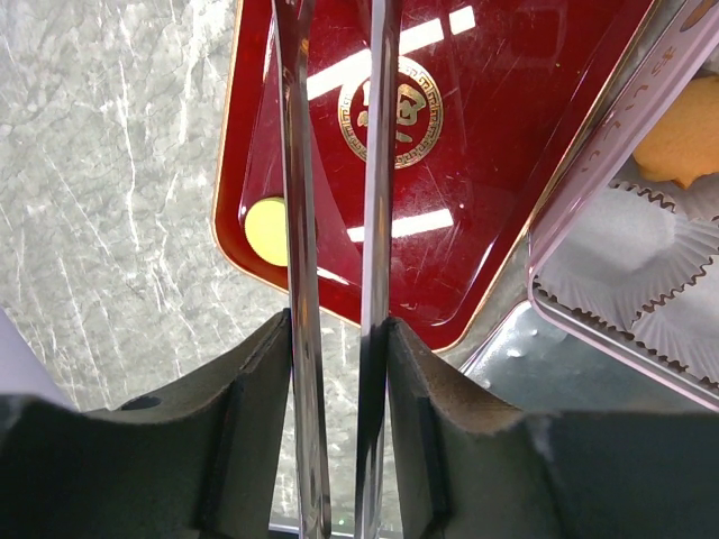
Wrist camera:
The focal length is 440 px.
gripper advance to level with the red tray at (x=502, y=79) (meters) ... 0.115
forward fingertip travel left to the orange cookie (meters) ... 0.067
the red tray L/R of the jaws ... right
